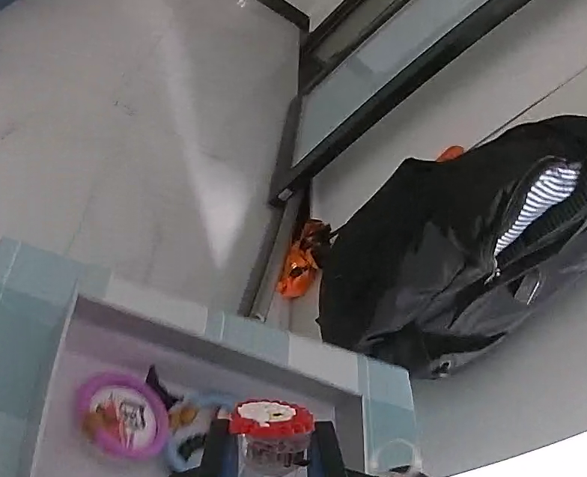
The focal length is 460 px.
[request] Farther one, the spot at pixel (432, 407) or the spot at pixel (173, 91)?
[reply] the spot at pixel (173, 91)
[request] How far is the spot at pixel (61, 239) from me, looking through this camera, in cm?
[reply] roughly 73.8 cm
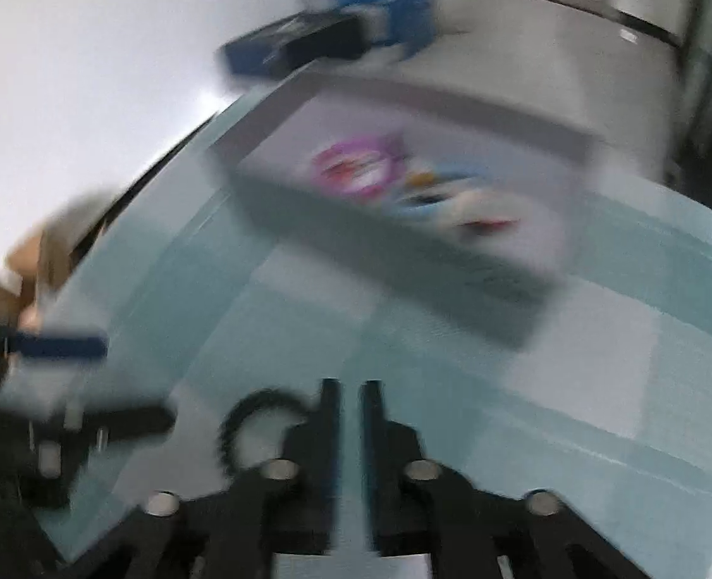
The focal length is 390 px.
[request] Farther one, the spot at pixel (632, 535) or the spot at pixel (317, 26)?
[reply] the spot at pixel (317, 26)
[request] How far is the spot at pixel (53, 227) from me, looking through this camera, in cm?
[reply] roughly 73.5 cm
